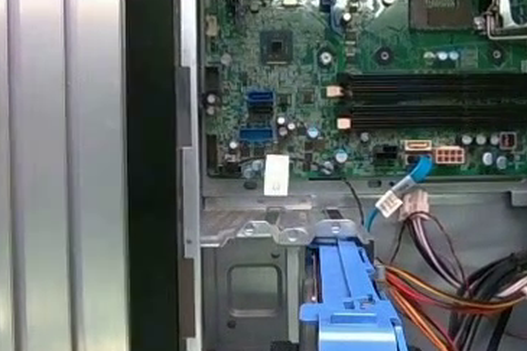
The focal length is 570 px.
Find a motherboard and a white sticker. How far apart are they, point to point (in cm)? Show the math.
Motherboard: at (354, 64), depth ≈ 38.0 cm
White sticker: at (277, 162), depth ≈ 32.5 cm
Gap in the image plane ≈ 8.0 cm
Depth gap = 38.0 − 32.5 = 5.5 cm
Total distance = √(gap in the image plane² + depth gap²) = √(8.0² + 5.5²) = 9.7 cm
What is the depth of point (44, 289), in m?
0.396
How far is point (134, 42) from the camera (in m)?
0.222
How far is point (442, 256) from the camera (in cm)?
36.3
